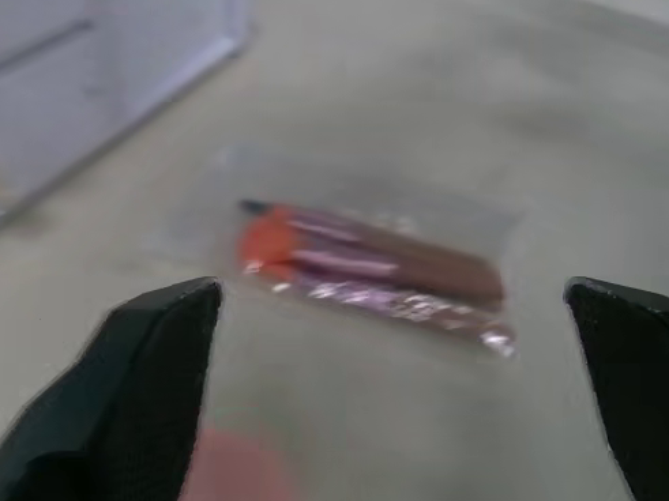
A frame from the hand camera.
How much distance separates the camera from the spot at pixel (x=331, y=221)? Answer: 0.267 m
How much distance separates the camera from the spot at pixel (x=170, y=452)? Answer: 0.076 m
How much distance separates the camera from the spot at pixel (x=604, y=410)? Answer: 0.087 m
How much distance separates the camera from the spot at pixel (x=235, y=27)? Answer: 0.340 m
